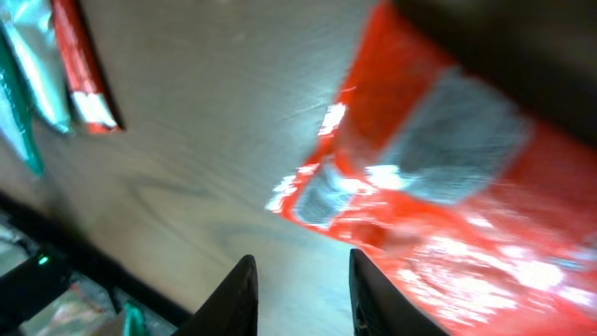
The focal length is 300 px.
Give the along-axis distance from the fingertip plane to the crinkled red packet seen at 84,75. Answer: Roughly 132 mm ahead of the tips.
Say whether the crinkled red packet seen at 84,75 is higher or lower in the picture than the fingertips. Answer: The crinkled red packet seen at 84,75 is higher in the picture.
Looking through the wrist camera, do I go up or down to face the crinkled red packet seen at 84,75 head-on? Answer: Go up to aim at the crinkled red packet seen at 84,75.
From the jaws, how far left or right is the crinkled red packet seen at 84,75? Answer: Around 140 mm left.
